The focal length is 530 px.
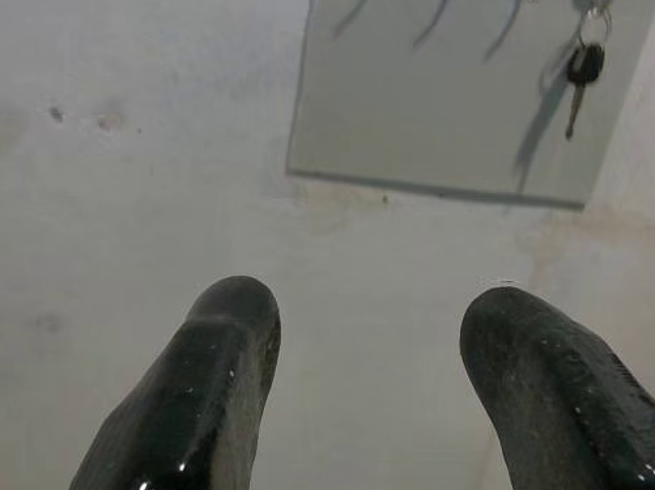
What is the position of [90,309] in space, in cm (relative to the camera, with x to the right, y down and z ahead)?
(-21.0, 5.7, 47.4)

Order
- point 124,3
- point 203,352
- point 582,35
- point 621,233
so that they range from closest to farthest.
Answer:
point 203,352, point 124,3, point 582,35, point 621,233

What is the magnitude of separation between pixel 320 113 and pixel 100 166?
0.185 meters

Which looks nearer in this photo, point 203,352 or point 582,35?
point 203,352

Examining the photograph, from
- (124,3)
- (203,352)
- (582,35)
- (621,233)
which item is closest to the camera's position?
(203,352)

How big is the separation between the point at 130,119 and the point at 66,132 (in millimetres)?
50

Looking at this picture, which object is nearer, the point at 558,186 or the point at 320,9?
the point at 320,9

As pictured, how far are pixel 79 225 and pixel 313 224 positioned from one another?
0.198m

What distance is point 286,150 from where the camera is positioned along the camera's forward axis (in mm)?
453

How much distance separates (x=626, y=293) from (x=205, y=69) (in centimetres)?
48.7

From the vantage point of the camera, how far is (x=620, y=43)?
467 millimetres

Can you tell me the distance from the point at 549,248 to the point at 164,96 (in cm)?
38.9

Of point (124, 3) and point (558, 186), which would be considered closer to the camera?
point (124, 3)

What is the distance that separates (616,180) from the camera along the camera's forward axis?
52.0cm

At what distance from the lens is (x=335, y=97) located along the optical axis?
443mm

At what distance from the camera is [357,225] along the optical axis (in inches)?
19.24

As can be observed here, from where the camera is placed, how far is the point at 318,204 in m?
0.475

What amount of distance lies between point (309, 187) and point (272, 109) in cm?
7.3

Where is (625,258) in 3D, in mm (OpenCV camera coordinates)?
(315, 14, 556)

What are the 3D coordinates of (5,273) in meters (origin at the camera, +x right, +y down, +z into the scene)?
(-0.271, 0.024, 0.451)

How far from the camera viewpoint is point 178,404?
0.203 feet

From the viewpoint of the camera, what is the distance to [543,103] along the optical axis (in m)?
0.474

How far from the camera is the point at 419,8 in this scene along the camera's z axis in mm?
428
